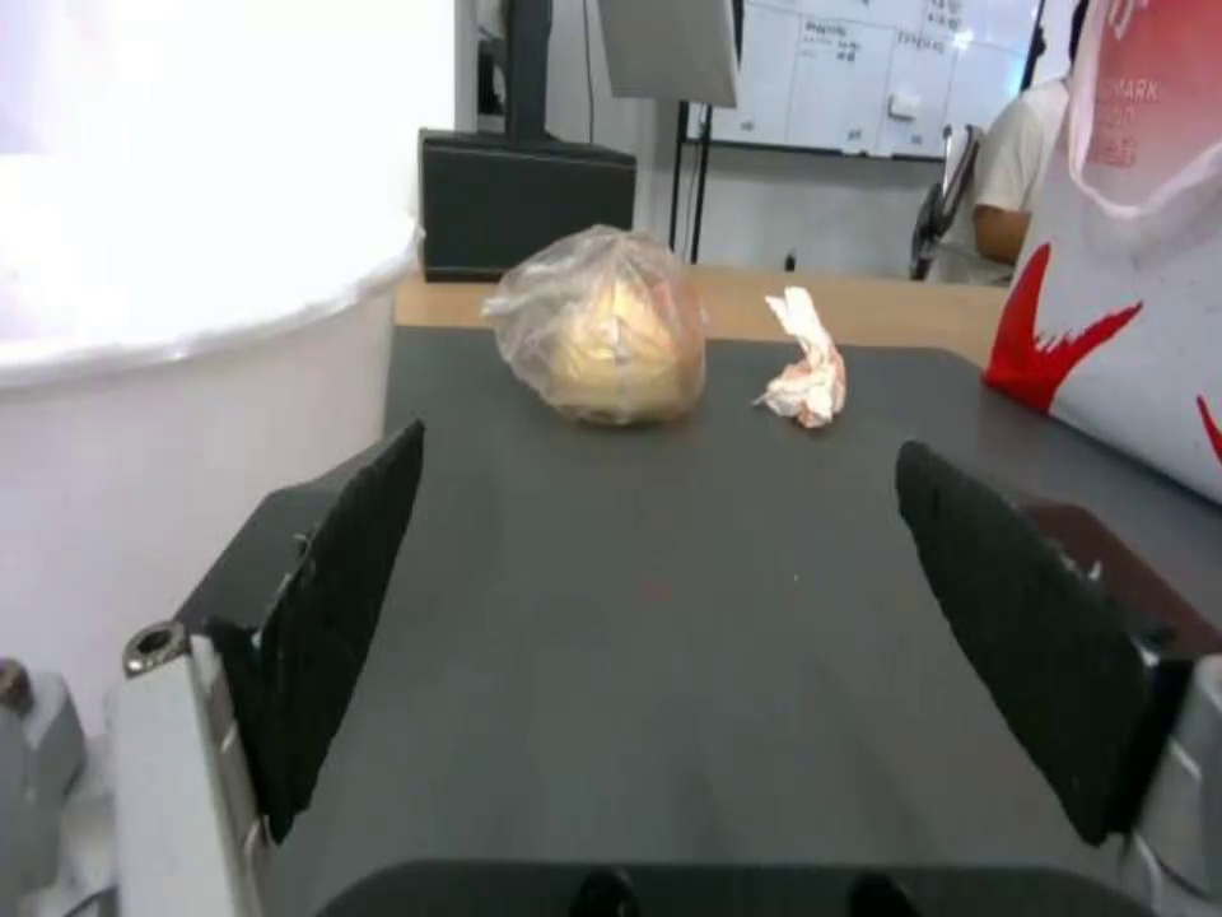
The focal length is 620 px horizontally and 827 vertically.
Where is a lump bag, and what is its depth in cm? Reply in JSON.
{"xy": [597, 329], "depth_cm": 32.1}
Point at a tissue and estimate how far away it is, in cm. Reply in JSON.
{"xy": [805, 377], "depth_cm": 37.7}
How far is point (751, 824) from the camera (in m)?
0.163
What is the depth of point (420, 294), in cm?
53.5
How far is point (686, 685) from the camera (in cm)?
20.1
